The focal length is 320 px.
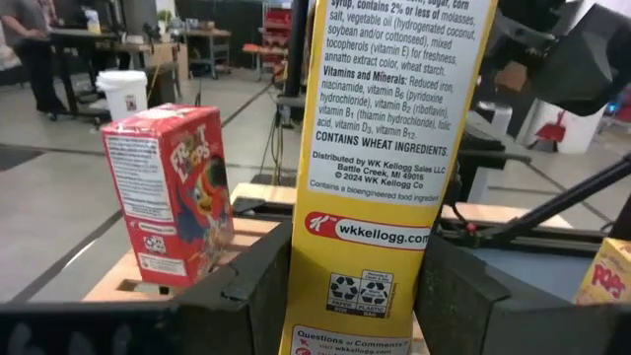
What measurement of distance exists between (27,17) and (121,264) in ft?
14.384

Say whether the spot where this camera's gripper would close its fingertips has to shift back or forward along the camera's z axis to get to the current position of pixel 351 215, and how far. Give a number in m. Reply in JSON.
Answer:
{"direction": "back", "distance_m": 0.026}

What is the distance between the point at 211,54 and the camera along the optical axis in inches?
218.56

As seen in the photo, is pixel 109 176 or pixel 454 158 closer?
pixel 454 158

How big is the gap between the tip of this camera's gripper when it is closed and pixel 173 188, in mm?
136

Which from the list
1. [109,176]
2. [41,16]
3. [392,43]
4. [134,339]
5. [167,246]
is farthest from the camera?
[41,16]

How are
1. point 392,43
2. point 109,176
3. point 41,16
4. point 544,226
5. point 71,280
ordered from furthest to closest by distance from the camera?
1. point 41,16
2. point 109,176
3. point 71,280
4. point 544,226
5. point 392,43

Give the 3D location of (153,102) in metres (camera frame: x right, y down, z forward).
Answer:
(-2.099, -1.001, 4.038)

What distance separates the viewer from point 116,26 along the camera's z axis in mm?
3826

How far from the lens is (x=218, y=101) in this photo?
5048 millimetres

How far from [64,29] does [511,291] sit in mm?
4727

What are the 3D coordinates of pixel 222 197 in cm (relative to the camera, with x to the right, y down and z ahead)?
(-7.9, 1.4, 26.4)

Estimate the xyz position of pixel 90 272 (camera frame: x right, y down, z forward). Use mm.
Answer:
(-1165, 470, 1614)

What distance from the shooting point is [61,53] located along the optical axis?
354.1 centimetres

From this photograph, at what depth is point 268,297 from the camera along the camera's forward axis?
73 millimetres

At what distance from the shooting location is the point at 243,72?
607.8 centimetres

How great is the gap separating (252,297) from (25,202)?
2.875 metres

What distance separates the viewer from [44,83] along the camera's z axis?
139.14 inches

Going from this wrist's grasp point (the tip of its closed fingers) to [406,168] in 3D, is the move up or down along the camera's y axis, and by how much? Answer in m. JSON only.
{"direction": "up", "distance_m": 0.022}

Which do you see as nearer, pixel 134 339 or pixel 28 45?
pixel 134 339

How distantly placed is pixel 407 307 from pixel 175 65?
557.3 centimetres

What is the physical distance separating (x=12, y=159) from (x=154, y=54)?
2233 mm

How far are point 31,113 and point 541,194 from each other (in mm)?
5649

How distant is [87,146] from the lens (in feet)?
10.193

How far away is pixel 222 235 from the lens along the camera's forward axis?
26.8 cm

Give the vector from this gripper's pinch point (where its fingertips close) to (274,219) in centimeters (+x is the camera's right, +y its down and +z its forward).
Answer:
(-9.4, 5.5, 50.8)

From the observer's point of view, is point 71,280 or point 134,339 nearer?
point 134,339
